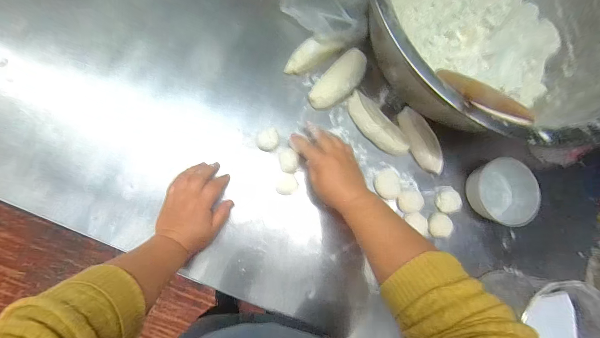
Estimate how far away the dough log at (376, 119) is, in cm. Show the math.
Edges: (349, 96), (403, 154)
Real span ≈ 14.5 cm
Span in pixels = √((403 − 349)² + (154 − 96)²) = 79 px
Focal length ≈ 260 px
Depth = focal length × real span / span in pixels = 260 × 14.5 / 79 = 47.7 cm
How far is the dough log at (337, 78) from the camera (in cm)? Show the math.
Edges: (364, 54), (313, 108)
Real span ≈ 13.4 cm
Span in pixels = √((364 − 313)² + (108 − 54)²) = 74 px
Depth = focal length × real span / span in pixels = 260 × 13.4 / 74 = 47.1 cm
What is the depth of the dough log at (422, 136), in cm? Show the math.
Edges: (404, 107), (438, 174)
Real span ≈ 14.0 cm
Span in pixels = √((438 − 404)² + (174 − 107)²) = 75 px
Depth = focal length × real span / span in pixels = 260 × 14.0 / 75 = 48.5 cm
